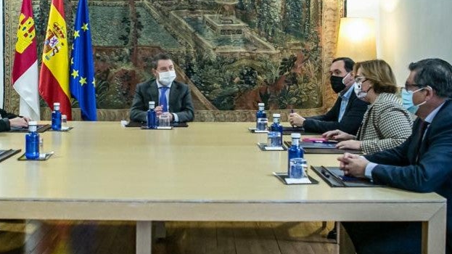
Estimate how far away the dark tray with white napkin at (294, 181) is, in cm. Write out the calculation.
Edges: (274, 177), (318, 181)
True span ≈ 17.5 cm
Span in the image = √((318 - 274)² + (181 - 177)²) = 44 px
Focal length ≈ 630 px
Distance from the camera = focal length × true span / span in the image = 630 × 17.5 / 44 = 250.6 cm
